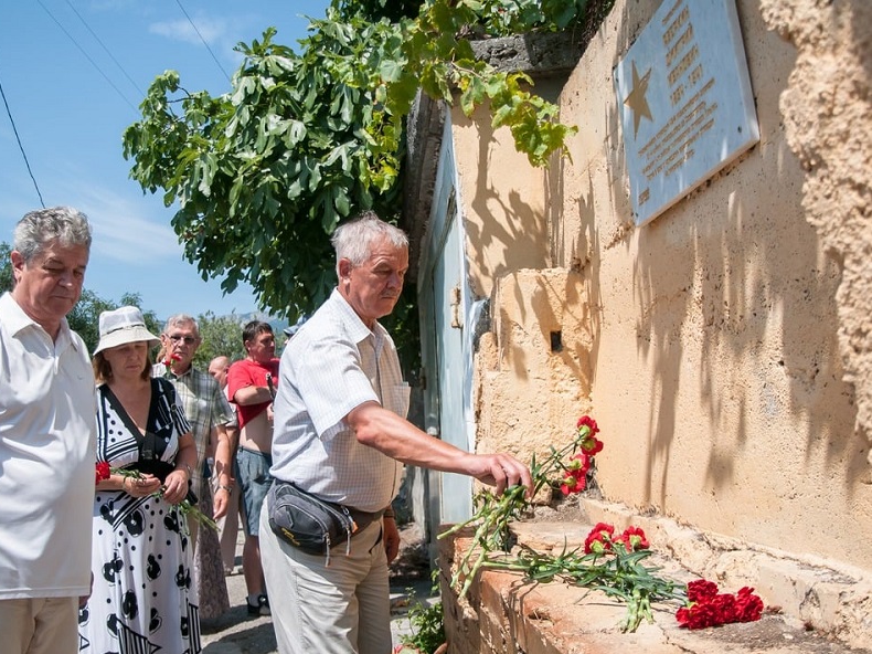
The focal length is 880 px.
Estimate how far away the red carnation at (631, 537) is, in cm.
271.9
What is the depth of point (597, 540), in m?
2.682
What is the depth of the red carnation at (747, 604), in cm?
197.2
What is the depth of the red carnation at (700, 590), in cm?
201.8
